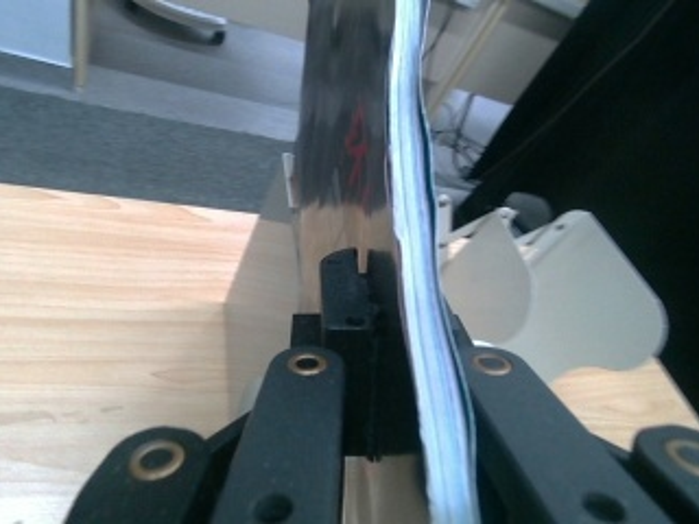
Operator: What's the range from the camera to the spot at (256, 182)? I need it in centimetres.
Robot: approximately 152.0 centimetres
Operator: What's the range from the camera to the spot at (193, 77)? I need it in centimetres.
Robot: approximately 171.8 centimetres
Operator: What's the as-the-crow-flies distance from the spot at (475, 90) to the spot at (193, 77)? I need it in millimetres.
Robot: approximately 1047 millimetres
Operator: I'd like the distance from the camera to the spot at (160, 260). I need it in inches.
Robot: approximately 16.3 inches
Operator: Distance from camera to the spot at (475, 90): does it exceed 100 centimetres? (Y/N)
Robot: Y
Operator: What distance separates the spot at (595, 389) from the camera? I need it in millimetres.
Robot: approximately 571 millimetres
